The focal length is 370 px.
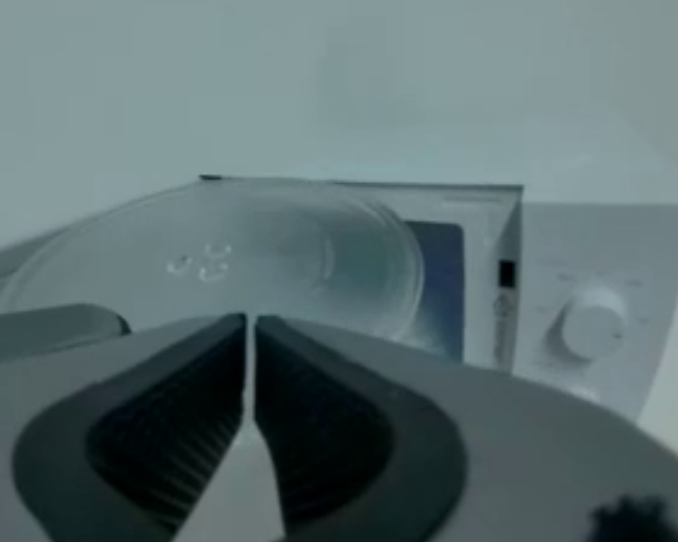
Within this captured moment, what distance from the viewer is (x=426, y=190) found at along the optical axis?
271 millimetres

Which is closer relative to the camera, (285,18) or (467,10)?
(467,10)

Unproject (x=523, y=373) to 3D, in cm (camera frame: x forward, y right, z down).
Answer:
(29.7, 14.2, 8.4)

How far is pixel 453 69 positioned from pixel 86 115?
0.60 metres

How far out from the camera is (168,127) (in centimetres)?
57.5

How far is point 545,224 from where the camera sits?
0.707 feet

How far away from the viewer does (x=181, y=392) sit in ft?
0.27

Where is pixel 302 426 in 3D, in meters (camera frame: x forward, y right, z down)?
(0.100, -0.008, 0.041)

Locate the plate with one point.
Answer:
[217,253]

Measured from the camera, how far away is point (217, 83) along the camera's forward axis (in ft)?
2.08

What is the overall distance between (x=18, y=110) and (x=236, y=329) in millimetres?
557

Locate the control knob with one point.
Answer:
(591,331)

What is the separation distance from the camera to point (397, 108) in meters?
0.61

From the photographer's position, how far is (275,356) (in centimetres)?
10.3

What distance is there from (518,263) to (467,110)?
398 millimetres

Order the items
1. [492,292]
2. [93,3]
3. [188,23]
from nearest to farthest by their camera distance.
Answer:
[492,292] → [93,3] → [188,23]

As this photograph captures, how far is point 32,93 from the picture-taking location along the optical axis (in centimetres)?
37.9

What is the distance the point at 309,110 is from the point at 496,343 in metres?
0.59

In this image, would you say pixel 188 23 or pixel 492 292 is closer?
pixel 492 292
